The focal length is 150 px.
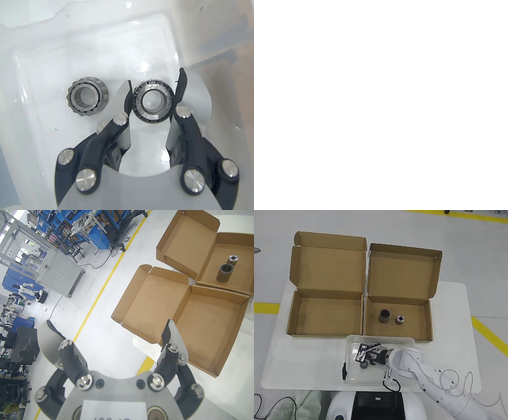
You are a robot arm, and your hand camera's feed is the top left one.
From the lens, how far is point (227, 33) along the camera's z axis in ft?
0.220

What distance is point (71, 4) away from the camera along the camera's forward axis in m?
0.142

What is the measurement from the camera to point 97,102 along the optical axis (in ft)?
0.456

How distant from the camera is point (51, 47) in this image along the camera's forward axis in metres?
0.151

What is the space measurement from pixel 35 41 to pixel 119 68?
0.300 ft

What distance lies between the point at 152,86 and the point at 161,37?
0.203 feet

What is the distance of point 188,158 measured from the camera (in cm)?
6.5

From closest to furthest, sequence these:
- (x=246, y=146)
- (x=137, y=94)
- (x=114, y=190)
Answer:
(x=114, y=190) < (x=246, y=146) < (x=137, y=94)

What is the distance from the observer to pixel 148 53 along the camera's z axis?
0.472 feet

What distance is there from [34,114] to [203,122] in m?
0.163

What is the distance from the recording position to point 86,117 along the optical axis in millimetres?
160

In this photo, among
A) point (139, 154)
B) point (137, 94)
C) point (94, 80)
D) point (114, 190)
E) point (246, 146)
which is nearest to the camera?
point (114, 190)

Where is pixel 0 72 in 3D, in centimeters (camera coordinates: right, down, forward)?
(-13.4, -3.5, 16.0)

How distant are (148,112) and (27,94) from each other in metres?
0.129

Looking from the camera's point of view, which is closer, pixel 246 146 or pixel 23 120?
pixel 246 146

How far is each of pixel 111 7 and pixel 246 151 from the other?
0.170 m

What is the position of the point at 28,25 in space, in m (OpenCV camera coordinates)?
(-0.104, -0.082, 0.150)

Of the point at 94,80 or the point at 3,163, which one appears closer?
the point at 94,80

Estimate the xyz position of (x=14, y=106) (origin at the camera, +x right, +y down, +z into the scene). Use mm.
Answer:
(-118, 1, 165)

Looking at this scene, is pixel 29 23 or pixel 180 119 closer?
pixel 180 119

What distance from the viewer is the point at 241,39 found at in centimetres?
5.9

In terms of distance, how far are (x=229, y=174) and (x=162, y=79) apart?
0.103 meters

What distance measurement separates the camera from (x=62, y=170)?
0.248 feet
